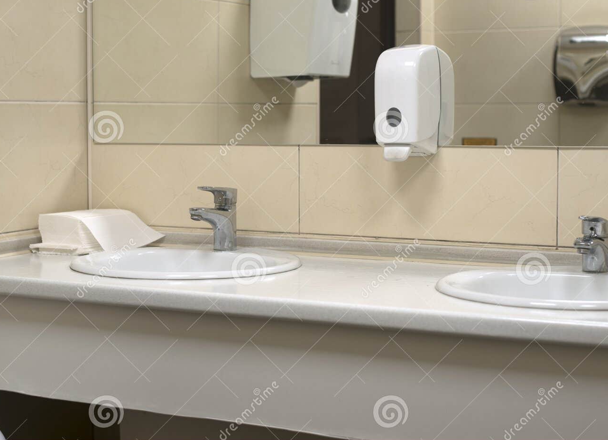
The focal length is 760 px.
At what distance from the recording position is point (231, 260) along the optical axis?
5.69 ft

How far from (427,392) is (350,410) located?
136mm

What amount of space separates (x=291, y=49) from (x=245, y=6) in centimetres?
17

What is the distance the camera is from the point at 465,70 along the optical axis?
5.29ft

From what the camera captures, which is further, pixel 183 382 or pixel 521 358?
pixel 183 382

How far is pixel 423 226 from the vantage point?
66.2 inches

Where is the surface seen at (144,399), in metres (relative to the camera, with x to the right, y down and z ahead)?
(-0.30, 0.34, 1.44)

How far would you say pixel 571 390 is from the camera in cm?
115

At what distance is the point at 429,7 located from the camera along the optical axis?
1633 millimetres

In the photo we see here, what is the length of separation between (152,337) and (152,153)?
678 mm

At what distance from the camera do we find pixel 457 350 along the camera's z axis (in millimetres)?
1205

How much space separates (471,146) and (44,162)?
1.06m

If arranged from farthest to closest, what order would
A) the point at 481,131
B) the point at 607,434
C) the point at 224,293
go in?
the point at 481,131 > the point at 224,293 > the point at 607,434

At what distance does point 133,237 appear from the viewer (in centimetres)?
190

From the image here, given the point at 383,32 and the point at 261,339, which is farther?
the point at 383,32

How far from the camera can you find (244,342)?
136 centimetres

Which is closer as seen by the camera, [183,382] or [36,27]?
[183,382]

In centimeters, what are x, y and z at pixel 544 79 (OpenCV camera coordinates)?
(50, -29, 156)

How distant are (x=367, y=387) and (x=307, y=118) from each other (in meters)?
0.73

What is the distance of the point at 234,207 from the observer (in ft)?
5.85

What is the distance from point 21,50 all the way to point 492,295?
4.20 feet

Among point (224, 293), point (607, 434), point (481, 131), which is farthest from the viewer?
point (481, 131)

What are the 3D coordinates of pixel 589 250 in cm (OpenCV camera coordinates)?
(54, 6, 143)
